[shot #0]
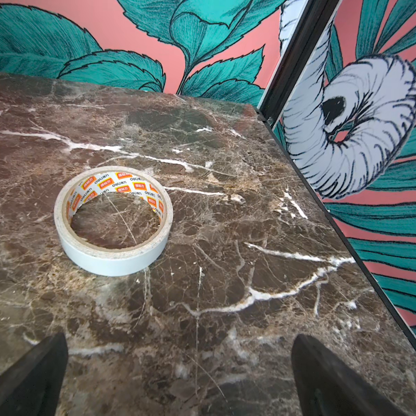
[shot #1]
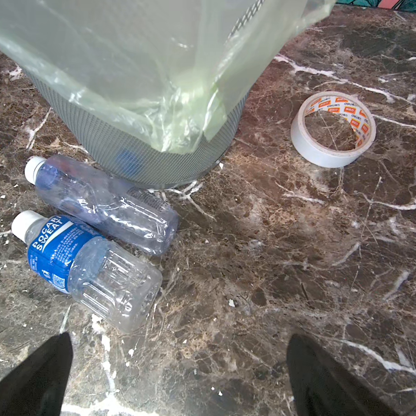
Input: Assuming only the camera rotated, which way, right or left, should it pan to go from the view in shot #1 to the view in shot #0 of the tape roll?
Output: right
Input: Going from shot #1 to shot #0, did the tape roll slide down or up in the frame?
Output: down
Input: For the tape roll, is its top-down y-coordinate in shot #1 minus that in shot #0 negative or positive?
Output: negative
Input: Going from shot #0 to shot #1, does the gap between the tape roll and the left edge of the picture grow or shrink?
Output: grow
